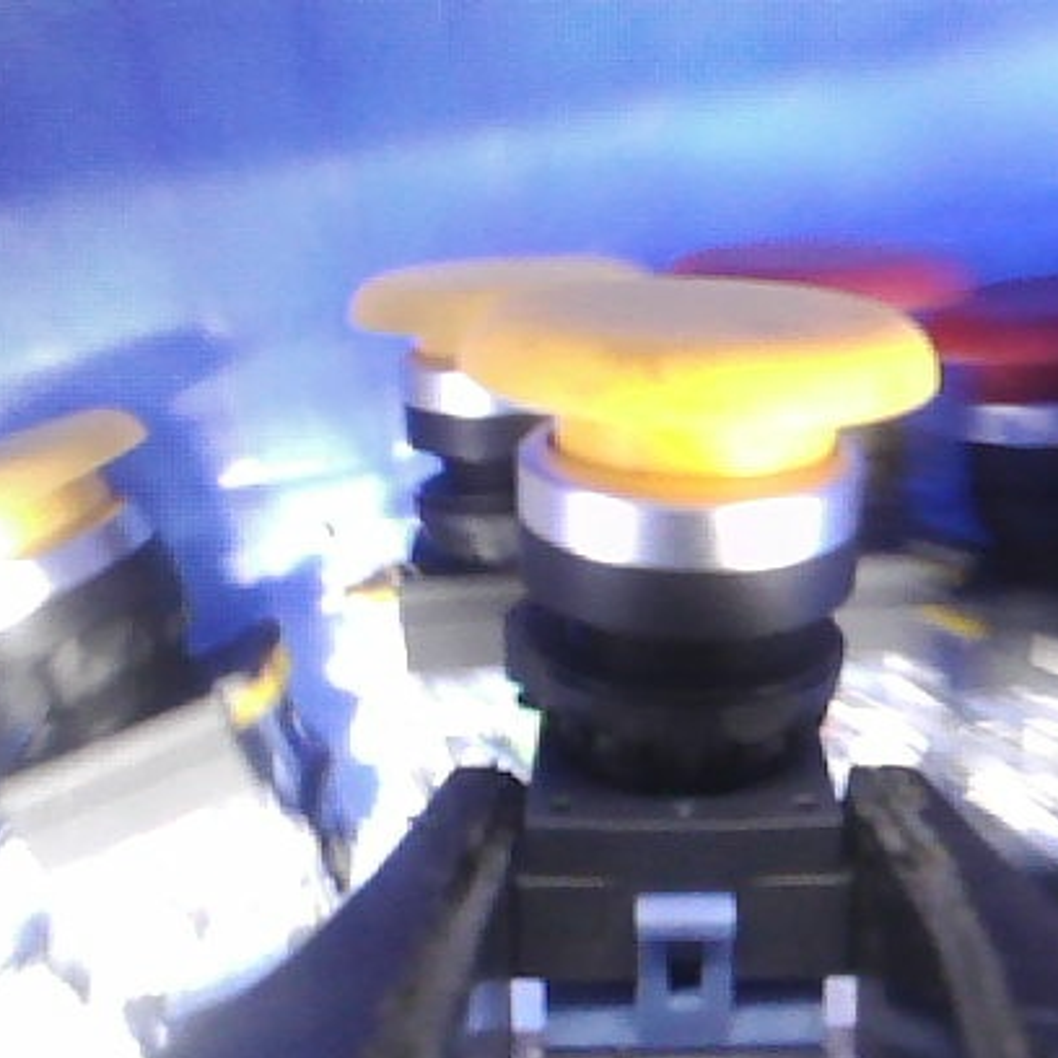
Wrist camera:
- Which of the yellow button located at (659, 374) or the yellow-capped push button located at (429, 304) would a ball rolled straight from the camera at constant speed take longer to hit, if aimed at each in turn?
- The yellow-capped push button.
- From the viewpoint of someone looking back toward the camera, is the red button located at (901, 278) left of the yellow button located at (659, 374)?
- Yes.
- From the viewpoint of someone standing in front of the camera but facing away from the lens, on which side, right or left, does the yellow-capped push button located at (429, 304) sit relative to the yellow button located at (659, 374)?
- Left.
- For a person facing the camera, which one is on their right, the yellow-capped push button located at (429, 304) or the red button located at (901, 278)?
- The yellow-capped push button.
